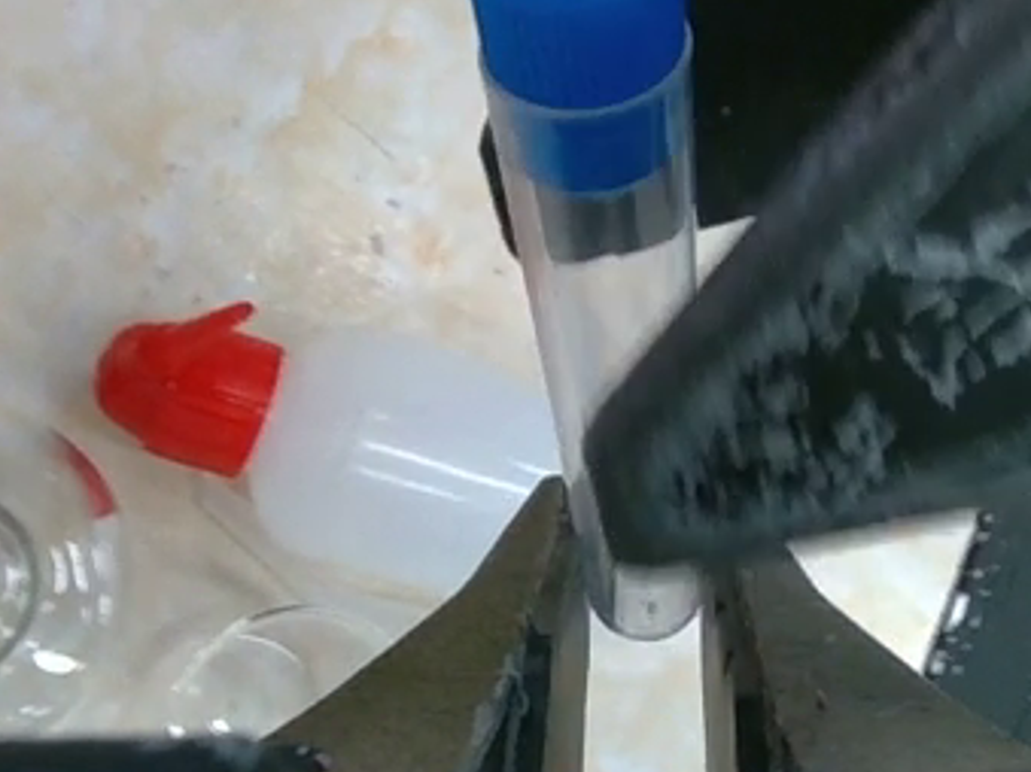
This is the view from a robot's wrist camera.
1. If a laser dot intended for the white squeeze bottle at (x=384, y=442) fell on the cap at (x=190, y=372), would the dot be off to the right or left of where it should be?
left
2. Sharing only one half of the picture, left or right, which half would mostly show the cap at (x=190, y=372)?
left
